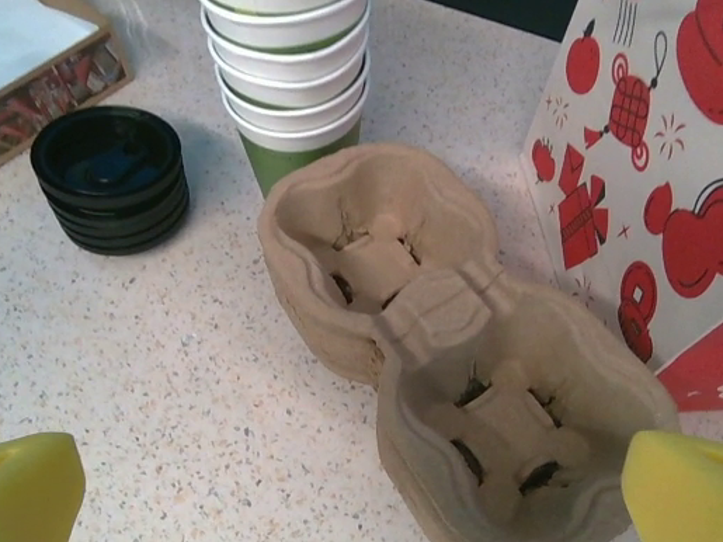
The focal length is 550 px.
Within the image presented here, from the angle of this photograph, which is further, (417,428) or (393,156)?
(393,156)

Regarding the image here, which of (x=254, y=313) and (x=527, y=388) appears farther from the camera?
(x=254, y=313)

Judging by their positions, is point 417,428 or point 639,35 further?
point 639,35

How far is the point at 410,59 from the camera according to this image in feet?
1.648

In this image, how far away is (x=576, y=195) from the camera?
0.352 m

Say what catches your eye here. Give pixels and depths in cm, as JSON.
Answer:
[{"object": "brown pulp cup carrier", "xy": [454, 334], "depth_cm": 24.0}, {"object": "red-and-white paper bag", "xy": [678, 124], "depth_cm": 24.6}]

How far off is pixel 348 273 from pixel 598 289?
148 millimetres

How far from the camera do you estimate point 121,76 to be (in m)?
0.472

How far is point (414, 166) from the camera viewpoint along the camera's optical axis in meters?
0.298

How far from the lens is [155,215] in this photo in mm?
348

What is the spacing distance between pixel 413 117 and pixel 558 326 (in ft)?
0.874

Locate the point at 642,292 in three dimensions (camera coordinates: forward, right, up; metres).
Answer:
(0.281, 0.142, -0.011)

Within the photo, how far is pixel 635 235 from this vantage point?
0.287 meters

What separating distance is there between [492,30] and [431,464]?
45.4cm

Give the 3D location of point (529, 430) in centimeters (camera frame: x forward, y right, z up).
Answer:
(25.5, 7.7, -7.3)

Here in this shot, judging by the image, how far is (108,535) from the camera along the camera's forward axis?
0.287m

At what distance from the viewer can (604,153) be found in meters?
0.313

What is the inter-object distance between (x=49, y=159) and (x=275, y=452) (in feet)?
0.742
